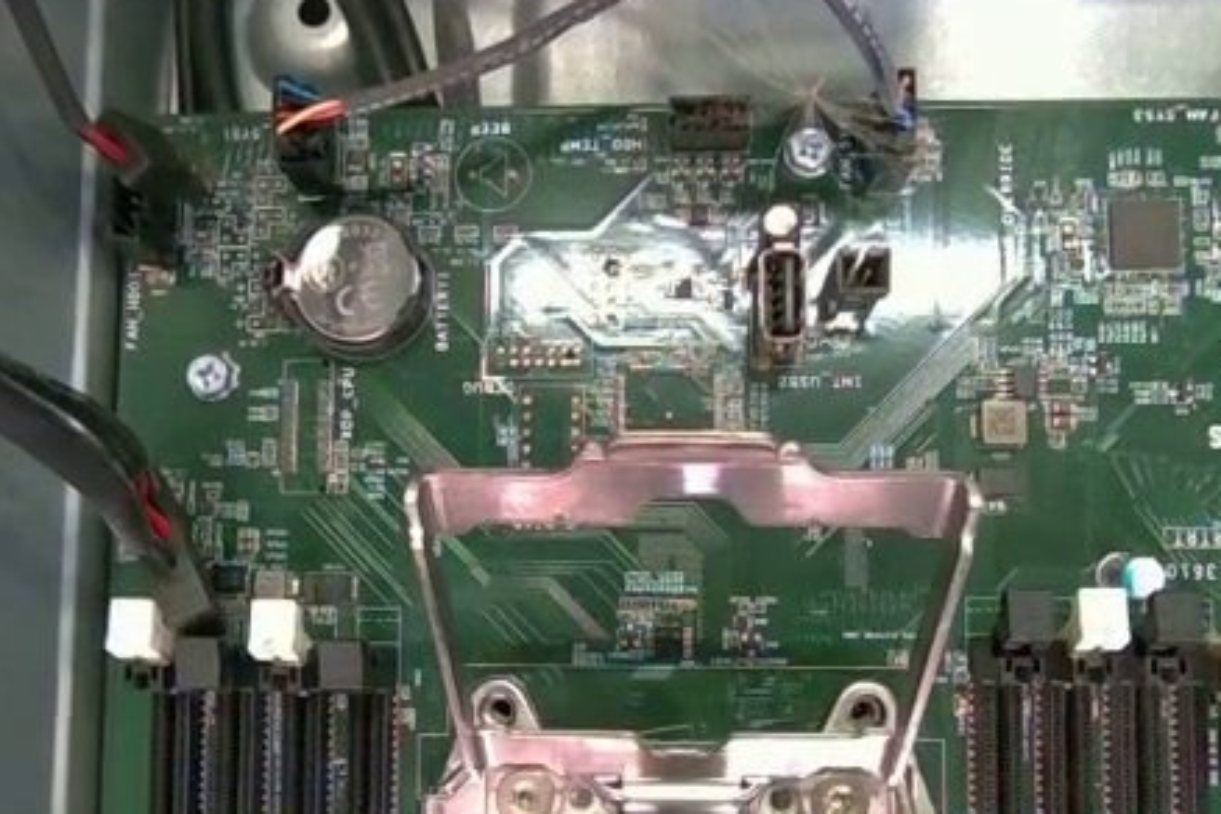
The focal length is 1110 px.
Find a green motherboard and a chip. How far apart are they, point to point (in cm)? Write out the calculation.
Green motherboard: at (1202, 358), depth: about 16.9 cm
Chip: at (1147, 224), depth: about 17.1 cm
Offset across the image: about 2.3 cm
Depth offset = 17.1 - 16.9 = 0.2 cm
Total distance = sqrt(offset across the image^2 + depth offset^2) = sqrt(2.3^2 + 0.2^2) = 2.3 cm
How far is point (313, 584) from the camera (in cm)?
17.2
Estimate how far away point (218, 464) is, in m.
0.175
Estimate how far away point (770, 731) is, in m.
0.168
